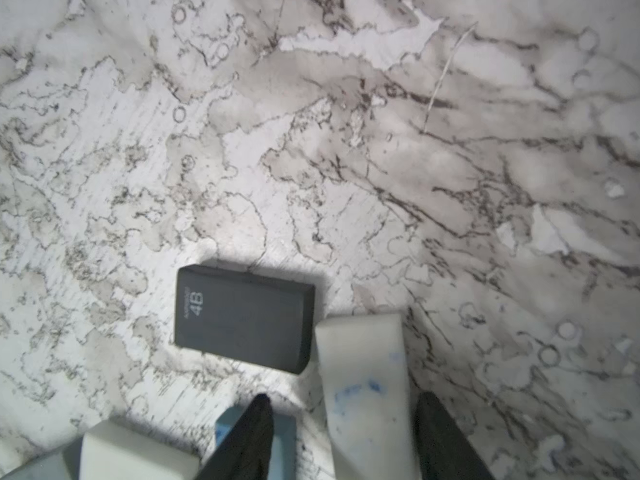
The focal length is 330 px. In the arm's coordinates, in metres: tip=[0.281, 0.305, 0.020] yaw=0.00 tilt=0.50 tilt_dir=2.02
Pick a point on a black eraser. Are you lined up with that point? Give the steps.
Black eraser: at (243, 316)
Spot straight below the gripper: (347, 417)
Error right in the image: about -0.034 m
Error up in the image: about 0.026 m
Image right, in the arm's axes = (cos(yaw), sin(yaw)) = (cos(0.00), sin(0.00)) = (1.000, 0.000)
Image up, in the arm's axes = (-sin(yaw), cos(yaw)) = (0.000, 1.000)
Move = error right * image right + error up * image up = -0.034 * (1.000, 0.000) + 0.026 * (0.000, 1.000) = (-0.034, 0.026) m
New position = tip + move = (0.281, 0.305) + (-0.034, 0.026) = (0.247, 0.331) m
Length of the move = sqrt((-0.034)^2 + 0.026^2) = 0.043 m
Lined up (within 0.02 m)? 0.043 >= 0.02, so no
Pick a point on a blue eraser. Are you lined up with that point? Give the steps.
Blue eraser: at (278, 469)
Spot straight below the gripper: (347, 417)
Error right in the image: about -0.023 m
Error up in the image: about -0.019 m
Image right, in the arm's axes = (cos(yaw), sin(yaw)) = (cos(0.00), sin(0.00)) = (1.000, 0.000)
Image up, in the arm's axes = (-sin(yaw), cos(yaw)) = (0.000, 1.000)
Move = error right * image right + error up * image up = -0.023 * (1.000, 0.000) + (-0.019) * (0.000, 1.000) = (-0.023, -0.019) m
New position = tip + move = (0.281, 0.305) + (-0.023, -0.019) = (0.258, 0.286) m
Length of the move = sqrt((-0.023)^2 + (-0.019)^2) = 0.030 m
Lined up (within 0.02 m)? 0.030 >= 0.02, so no
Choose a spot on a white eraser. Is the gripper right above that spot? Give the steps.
White eraser: at (362, 350)
Spot straight below the gripper: (347, 417)
Error right in the image: about 0.004 m
Error up in the image: about 0.020 m
Image right, in the arm's axes = (cos(yaw), sin(yaw)) = (cos(0.00), sin(0.00)) = (1.000, 0.000)
Image up, in the arm's axes = (-sin(yaw), cos(yaw)) = (0.000, 1.000)
Move = error right * image right + error up * image up = 0.004 * (1.000, 0.000) + 0.020 * (0.000, 1.000) = (0.004, 0.020) m
New position = tip + move = (0.281, 0.305) + (0.004, 0.020) = (0.285, 0.325) m
Length of the move = sqrt(0.004^2 + 0.020^2) = 0.02040 m
Lined up (within 0.02 m)? 0.02040 >= 0.02, so no
